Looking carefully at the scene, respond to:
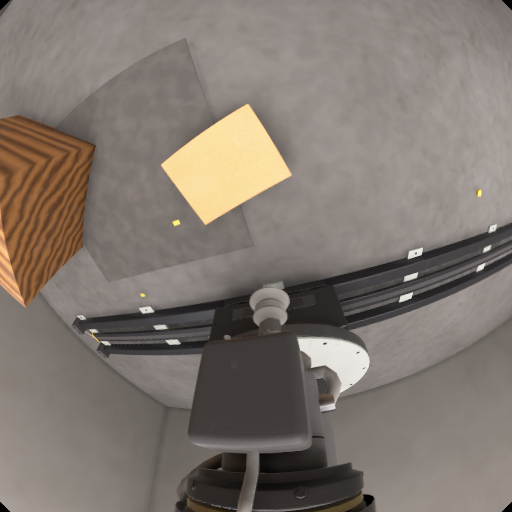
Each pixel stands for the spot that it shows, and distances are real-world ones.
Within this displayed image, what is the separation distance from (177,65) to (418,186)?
0.653 meters

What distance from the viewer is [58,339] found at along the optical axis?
74.6cm

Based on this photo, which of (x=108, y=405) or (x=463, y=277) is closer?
(x=463, y=277)

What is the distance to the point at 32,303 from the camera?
0.641m

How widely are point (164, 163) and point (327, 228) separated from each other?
1.315 ft

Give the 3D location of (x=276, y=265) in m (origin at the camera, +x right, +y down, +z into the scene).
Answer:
(0.056, 0.026, 0.581)

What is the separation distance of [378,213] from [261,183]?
342 millimetres

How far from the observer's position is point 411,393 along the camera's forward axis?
39.18 inches

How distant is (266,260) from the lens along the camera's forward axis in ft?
1.877

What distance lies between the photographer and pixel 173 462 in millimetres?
976

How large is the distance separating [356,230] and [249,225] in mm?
280

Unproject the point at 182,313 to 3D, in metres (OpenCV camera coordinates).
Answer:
(-0.237, 0.185, 0.644)

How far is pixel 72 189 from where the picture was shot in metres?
0.379

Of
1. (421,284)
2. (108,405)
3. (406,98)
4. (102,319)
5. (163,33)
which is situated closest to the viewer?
(163,33)

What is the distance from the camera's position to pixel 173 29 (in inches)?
9.81

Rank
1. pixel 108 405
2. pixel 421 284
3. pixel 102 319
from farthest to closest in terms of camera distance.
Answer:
pixel 108 405, pixel 102 319, pixel 421 284

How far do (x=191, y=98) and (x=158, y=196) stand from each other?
0.244 metres

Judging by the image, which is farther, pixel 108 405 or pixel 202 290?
pixel 108 405

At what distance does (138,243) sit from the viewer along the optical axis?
542 millimetres

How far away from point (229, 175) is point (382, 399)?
1.624 meters

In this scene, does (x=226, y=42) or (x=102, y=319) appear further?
(x=102, y=319)

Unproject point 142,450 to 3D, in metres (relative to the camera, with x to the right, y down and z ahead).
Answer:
(-0.827, 1.417, 0.934)

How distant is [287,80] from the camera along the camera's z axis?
0.331m
